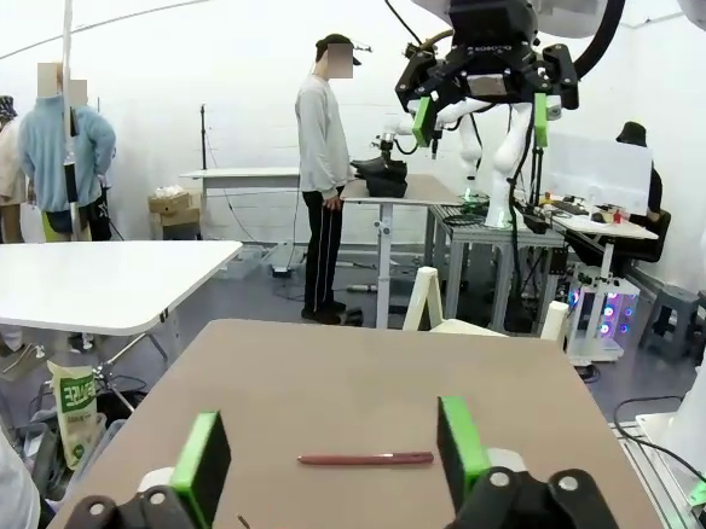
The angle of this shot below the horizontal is 19°.
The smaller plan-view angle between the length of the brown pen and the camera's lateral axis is 2°.
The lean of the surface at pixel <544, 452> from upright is 90°.
